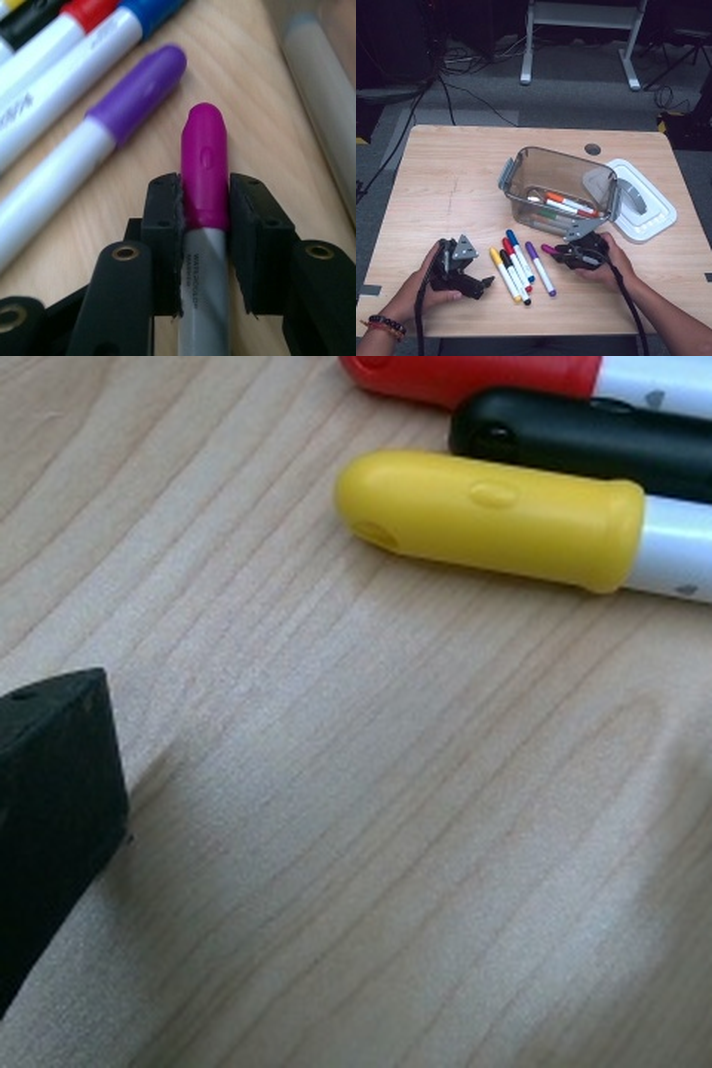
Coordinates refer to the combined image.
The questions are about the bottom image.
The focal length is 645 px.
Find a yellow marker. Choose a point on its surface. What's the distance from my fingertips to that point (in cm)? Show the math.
Where the fingertips would meet: at (447, 748), depth ≈ 11.2 cm
Yellow marker: at (487, 517), depth ≈ 9.7 cm
Ahead = object depth - fingertip depth = 9.7 - 11.2 = -1.5 cm
Right of the fingertips ≈ 0.5 cm
Down from the fingertips ≈ -3.6 cm
Distance = sqrt(ahead^2 + right^2 + down^2) = sqrt((-1.5)^2 + 0.5^2 + (-3.6)^2) = 3.9 cm
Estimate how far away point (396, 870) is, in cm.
9.1
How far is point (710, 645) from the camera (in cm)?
10.6
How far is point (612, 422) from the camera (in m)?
0.104
